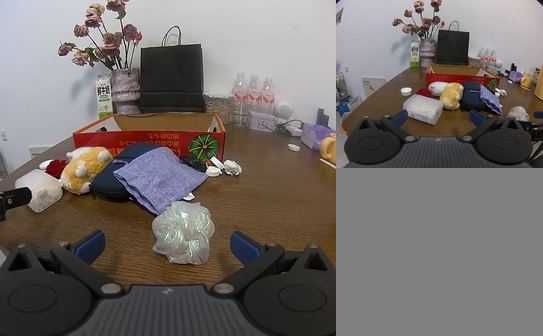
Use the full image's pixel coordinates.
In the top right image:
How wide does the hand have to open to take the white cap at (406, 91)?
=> roughly 42 mm
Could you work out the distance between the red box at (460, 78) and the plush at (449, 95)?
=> roughly 137 mm
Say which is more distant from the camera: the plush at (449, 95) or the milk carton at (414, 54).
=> the milk carton
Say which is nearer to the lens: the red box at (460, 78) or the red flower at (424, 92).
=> the red flower
